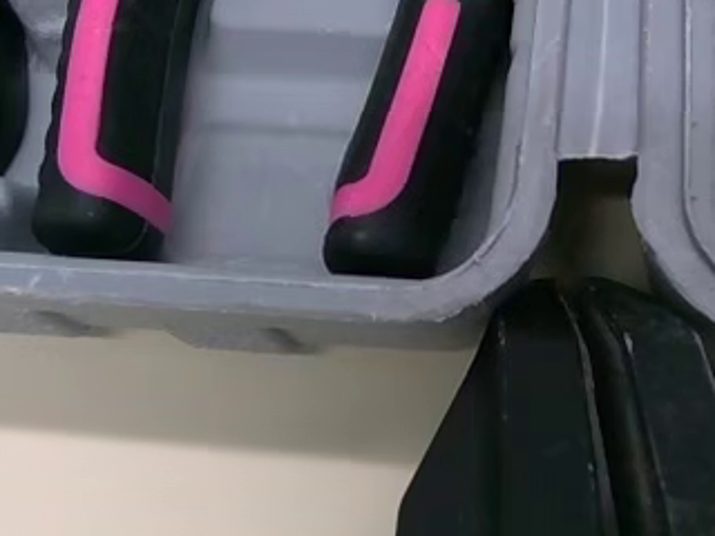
dist pixel <251, 77> to pixel <246, 157> (centimetres)? Round it.
1 cm
Work out how far pixel <240, 255> is from the camera's viewpoint. (Unit: centimetres) Round it.
10 cm
What depth would a depth sensor at the camera report for pixel <425, 173> (centimetres)? Round it.
9 cm
Which would the camera see as farther away: pixel <693, 12> or pixel <235, 48>?
pixel <235, 48>
Estimate the distance between the camera and pixel <246, 157>. (Unit: centimetres) Round it.
11 cm
